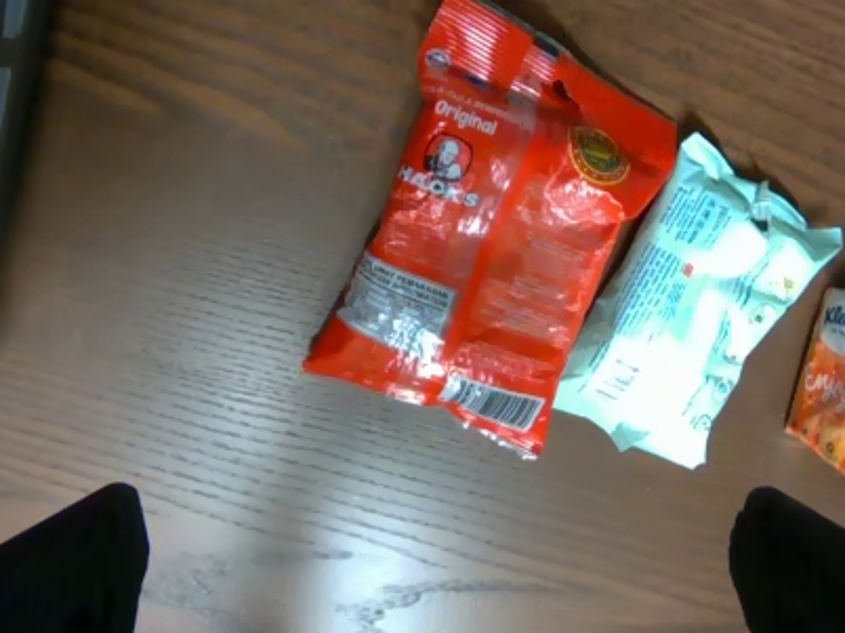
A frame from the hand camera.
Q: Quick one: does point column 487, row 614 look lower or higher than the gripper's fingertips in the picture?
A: Lower.
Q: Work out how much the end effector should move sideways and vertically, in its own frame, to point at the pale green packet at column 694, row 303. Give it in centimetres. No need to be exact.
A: Right: 11 centimetres and down: 6 centimetres.
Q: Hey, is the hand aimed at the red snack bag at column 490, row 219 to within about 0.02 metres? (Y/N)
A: N.
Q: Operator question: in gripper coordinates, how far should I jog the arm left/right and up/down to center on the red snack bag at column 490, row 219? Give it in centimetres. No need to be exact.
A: Right: 2 centimetres and down: 2 centimetres.
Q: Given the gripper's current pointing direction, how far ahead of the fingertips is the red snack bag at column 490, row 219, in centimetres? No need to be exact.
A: 18 centimetres.
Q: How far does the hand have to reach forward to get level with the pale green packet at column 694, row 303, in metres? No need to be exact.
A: 0.18 metres.
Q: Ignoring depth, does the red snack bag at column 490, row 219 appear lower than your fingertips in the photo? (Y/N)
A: N.
